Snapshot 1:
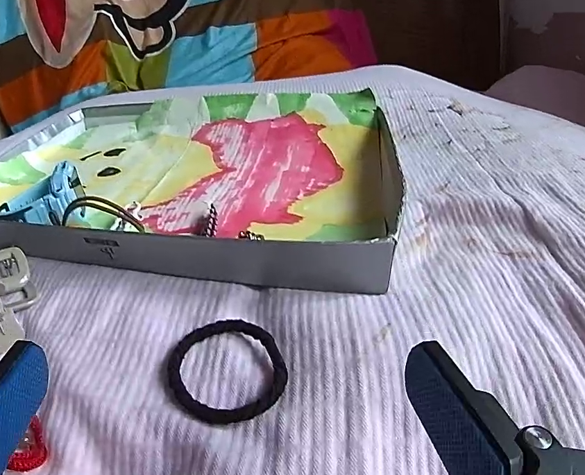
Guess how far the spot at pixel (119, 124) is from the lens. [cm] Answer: 44.2 cm.
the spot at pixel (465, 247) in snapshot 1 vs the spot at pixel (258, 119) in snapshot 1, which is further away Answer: The spot at pixel (258, 119) in snapshot 1.
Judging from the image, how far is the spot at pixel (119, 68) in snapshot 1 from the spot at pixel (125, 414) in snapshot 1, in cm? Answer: 127.5 cm.
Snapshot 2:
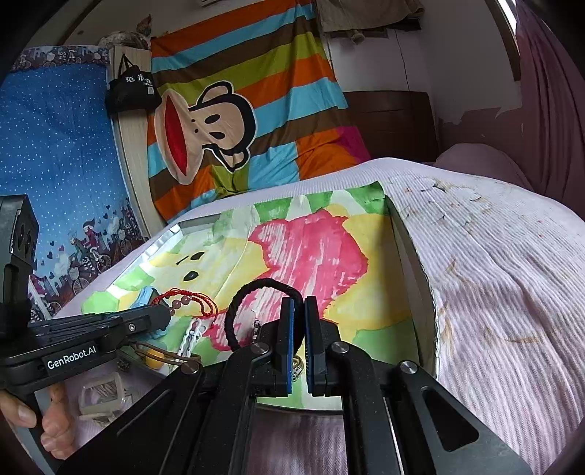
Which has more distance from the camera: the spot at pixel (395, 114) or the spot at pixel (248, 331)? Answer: The spot at pixel (395, 114).
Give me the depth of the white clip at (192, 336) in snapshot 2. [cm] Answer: 17.0 cm.
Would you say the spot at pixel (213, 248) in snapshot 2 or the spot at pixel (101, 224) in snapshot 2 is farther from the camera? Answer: The spot at pixel (101, 224) in snapshot 2.
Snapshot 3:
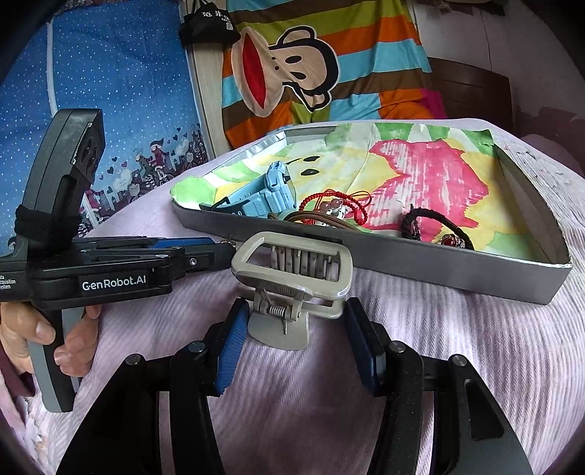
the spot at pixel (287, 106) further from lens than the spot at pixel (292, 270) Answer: Yes.
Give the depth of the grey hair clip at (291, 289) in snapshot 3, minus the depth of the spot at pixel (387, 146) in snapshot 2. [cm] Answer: -118.3 cm.
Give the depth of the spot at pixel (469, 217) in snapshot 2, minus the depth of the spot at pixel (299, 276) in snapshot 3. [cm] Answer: 10.1 cm.
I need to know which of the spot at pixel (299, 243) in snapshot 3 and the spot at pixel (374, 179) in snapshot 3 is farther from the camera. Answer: The spot at pixel (374, 179) in snapshot 3.
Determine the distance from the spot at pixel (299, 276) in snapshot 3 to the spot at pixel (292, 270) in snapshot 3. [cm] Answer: 2.4 cm.
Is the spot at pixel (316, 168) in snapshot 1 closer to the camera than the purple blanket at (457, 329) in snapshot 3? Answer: No.
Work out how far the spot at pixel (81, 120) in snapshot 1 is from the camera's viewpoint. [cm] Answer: 44.2 cm.
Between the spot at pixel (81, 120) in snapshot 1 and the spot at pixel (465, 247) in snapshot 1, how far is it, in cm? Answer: 42.6 cm.
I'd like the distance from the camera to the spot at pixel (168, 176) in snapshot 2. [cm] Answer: 114.7 cm.
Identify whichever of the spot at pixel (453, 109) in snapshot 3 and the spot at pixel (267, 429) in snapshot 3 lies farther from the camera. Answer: The spot at pixel (453, 109) in snapshot 3.
